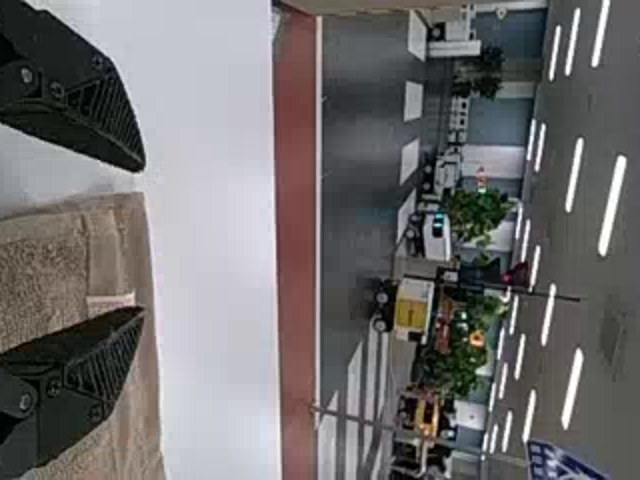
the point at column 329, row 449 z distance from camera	411 centimetres
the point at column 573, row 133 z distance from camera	823 centimetres
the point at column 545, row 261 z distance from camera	948 centimetres
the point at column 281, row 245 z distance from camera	260 centimetres
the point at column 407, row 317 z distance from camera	534 centimetres
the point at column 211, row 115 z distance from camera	30 centimetres
